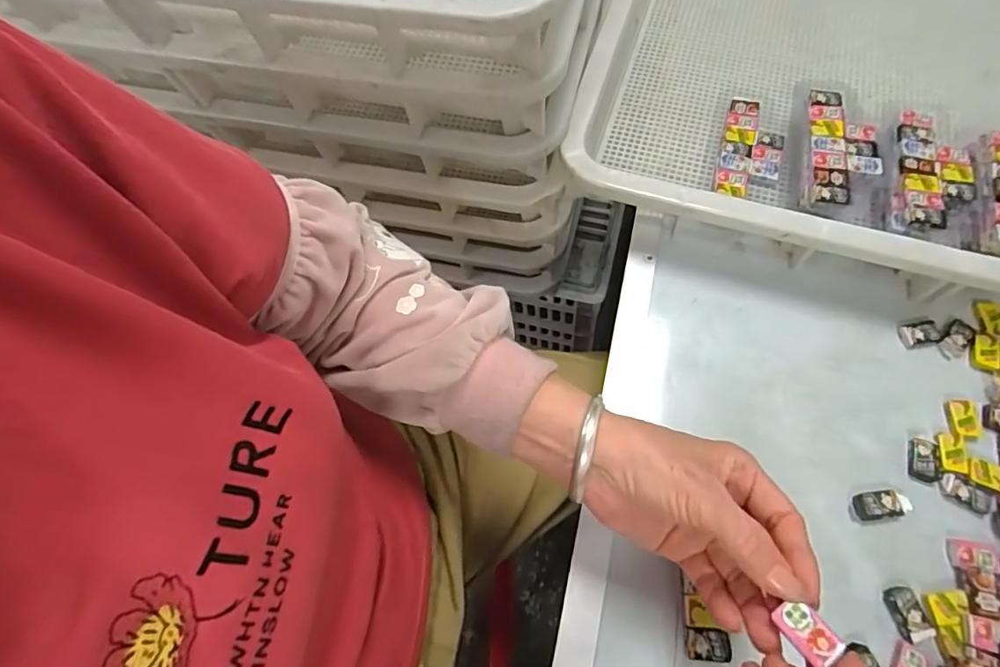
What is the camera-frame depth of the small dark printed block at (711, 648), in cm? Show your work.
Opposite edges: (684, 646), (731, 646)
Real size across the line of sight ≈ 2.9 cm
Size in pixels = 731 − 684 = 47 px
Focal length ≈ 540 px
Distance from the camera = focal length × real size ÷ size in pixels = 540 × 2.9 ÷ 47 = 33.3 cm
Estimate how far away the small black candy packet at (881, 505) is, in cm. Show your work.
Opposite edges: (850, 510), (909, 500)
Real size across the line of sight ≈ 4.1 cm
Size in pixels = √((909 − 850)² + (510 − 500)²) = 60 px
Distance from the camera = focal length × real size ÷ size in pixels = 540 × 4.1 ÷ 60 = 36.9 cm
